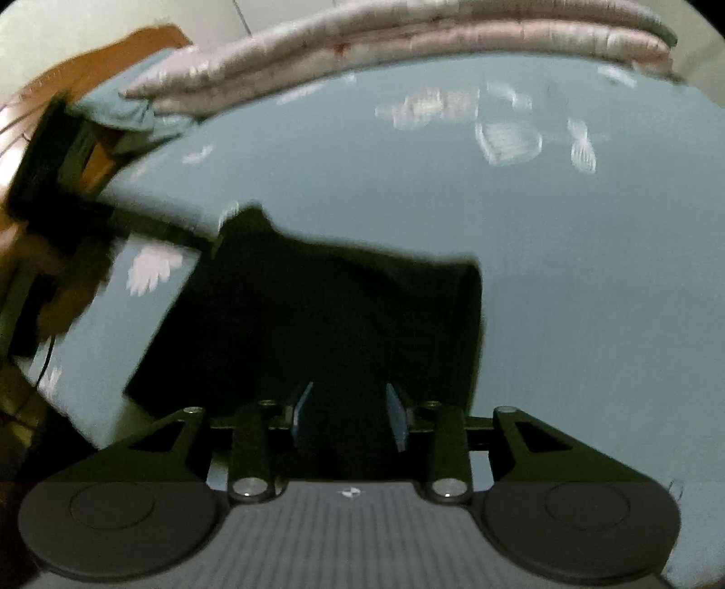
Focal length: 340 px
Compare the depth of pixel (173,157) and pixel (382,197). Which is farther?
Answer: Pixel (173,157)
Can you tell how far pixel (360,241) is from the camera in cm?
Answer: Approx. 31.2 cm
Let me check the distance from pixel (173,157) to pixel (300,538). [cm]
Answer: Approx. 103.9 cm
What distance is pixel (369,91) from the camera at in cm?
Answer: Approx. 59.5 cm
